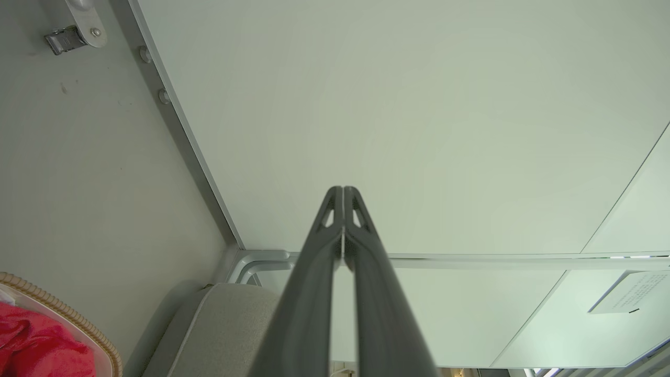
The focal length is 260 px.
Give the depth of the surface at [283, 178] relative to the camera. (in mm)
718 mm, roughly.
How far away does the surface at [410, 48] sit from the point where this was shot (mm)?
About 491 mm.
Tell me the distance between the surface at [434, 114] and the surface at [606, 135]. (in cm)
That's roughly 38.8 cm.
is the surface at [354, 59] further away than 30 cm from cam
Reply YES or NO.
YES.
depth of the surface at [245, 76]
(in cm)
About 55.5 cm.
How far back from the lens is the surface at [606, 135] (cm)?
About 54.1 cm.
